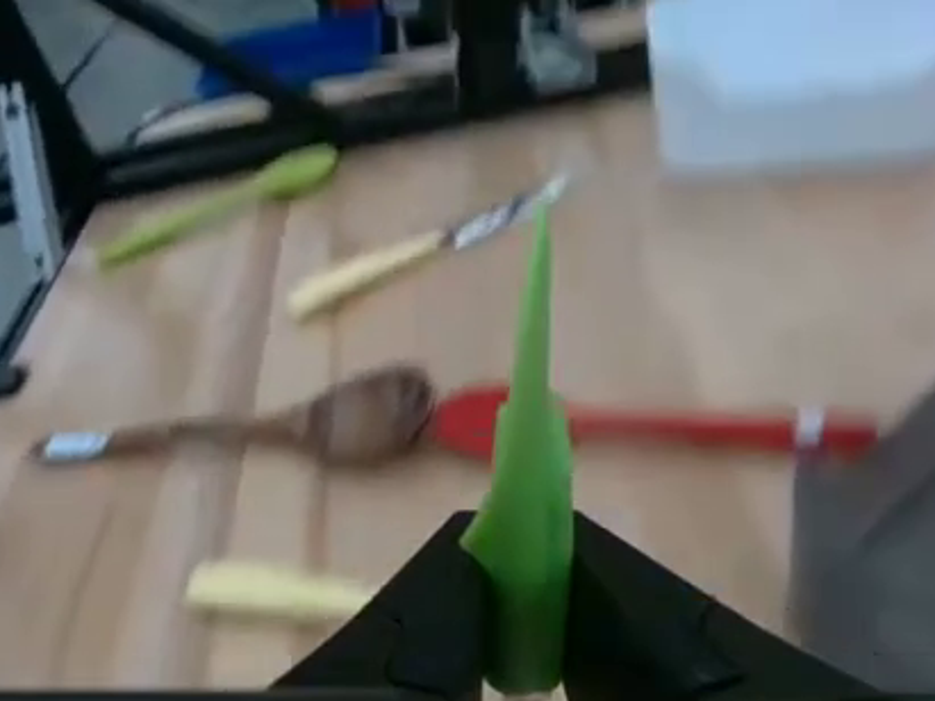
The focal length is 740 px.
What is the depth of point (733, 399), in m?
0.353
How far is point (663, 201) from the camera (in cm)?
48.1
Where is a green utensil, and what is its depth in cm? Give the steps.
Position in the image: (296, 171)
Edges: (104, 266), (337, 153)
Size in the image = √((337 − 104)² + (266 − 153)²) = 259 px
Real size ≈ 20.1 cm
Depth = focal length × real size ÷ size in the image = 740 × 20.1 ÷ 259 = 57.4 cm
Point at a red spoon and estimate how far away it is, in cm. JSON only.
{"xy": [804, 431], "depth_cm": 31.9}
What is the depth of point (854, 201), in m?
0.442
